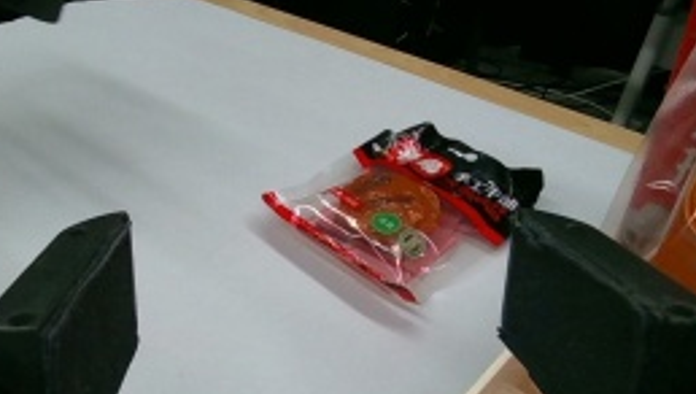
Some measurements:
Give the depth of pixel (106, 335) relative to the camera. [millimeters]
It's 79 millimeters away.
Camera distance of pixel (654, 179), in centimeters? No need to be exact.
About 25 centimeters.
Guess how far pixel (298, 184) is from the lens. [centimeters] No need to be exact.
The camera is 40 centimeters from pixel (298, 184).
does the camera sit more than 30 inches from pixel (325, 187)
No
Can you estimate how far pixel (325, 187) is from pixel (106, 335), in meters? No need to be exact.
I'd say 0.29 meters.
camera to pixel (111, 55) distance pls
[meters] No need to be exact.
I'd estimate 0.53 meters.
